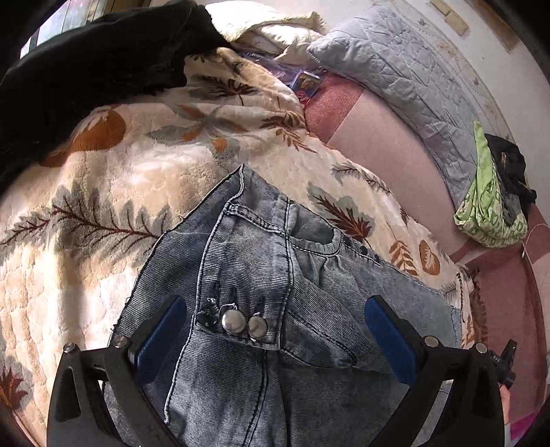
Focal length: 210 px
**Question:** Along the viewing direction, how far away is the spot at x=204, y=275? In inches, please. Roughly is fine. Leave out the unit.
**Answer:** 5

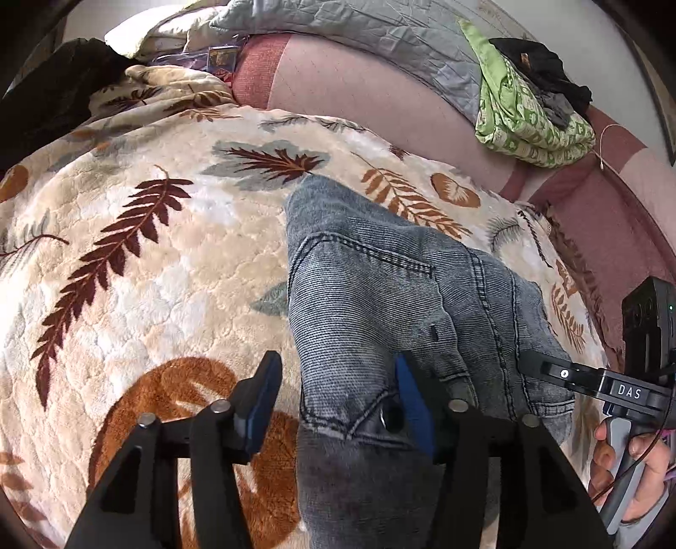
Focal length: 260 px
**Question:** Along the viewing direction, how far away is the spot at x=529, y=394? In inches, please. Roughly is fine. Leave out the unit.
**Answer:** 5

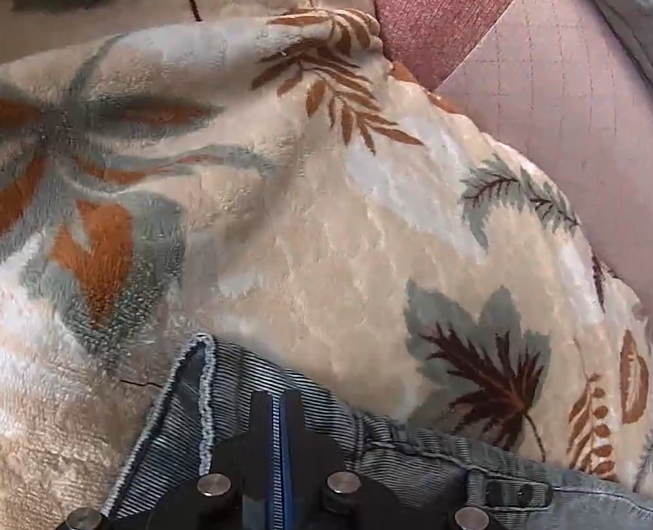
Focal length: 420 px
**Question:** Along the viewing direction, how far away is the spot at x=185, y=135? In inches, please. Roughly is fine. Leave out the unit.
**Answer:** 6

